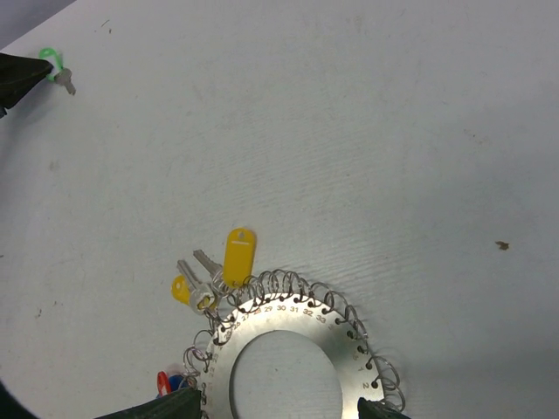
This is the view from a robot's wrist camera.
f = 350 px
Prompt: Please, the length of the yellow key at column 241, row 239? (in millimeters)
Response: around 47 millimeters

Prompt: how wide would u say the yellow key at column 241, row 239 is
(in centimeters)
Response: Just about 2.3 centimeters.

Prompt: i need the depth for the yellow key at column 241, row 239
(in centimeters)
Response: About 26.9 centimeters from the camera.

